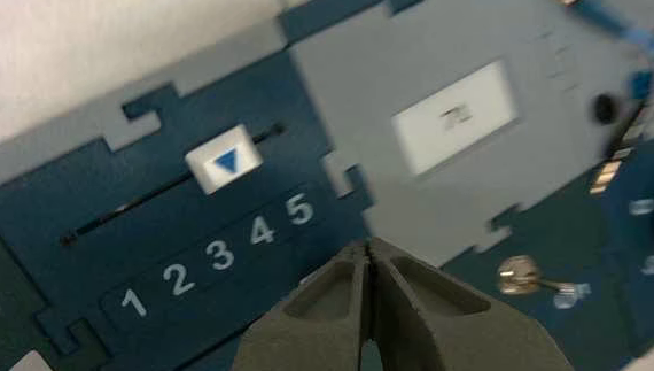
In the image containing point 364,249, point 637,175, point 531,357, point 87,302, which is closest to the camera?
point 531,357

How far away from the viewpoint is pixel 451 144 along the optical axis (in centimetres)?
18.7

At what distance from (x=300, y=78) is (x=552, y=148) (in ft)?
0.367

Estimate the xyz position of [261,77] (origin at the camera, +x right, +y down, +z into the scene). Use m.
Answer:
(-0.021, -0.034, 0.157)

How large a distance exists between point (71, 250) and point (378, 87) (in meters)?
0.110

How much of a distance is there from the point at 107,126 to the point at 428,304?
0.105 m

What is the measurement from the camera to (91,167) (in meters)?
0.145

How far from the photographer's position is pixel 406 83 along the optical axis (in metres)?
0.175

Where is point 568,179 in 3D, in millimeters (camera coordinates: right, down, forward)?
(103, -2, 209)

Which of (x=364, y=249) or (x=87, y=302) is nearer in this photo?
(x=364, y=249)

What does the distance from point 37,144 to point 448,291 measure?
0.117m

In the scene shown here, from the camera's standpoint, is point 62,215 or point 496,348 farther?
point 62,215

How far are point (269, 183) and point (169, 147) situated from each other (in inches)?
1.32

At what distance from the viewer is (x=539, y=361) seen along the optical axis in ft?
0.238

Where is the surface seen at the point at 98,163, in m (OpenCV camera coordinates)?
(-0.067, -0.006, 0.145)

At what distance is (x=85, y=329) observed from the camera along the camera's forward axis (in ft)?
0.503

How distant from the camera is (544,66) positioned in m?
0.194

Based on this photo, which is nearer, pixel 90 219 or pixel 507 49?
pixel 90 219

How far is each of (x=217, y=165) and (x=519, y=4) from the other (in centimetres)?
12.9

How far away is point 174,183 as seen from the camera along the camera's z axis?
0.154 m

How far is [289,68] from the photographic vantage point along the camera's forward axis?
16.0 cm

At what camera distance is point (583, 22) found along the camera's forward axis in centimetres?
19.6

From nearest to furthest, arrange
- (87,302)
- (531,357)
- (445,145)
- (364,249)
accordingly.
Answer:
1. (531,357)
2. (364,249)
3. (87,302)
4. (445,145)
